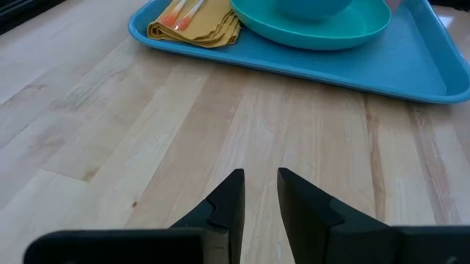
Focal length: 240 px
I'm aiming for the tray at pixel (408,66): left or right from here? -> Right
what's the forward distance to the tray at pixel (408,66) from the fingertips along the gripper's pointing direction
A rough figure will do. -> 24 cm
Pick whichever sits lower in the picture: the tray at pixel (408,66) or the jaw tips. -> The jaw tips
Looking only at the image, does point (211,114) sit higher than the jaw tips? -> Yes
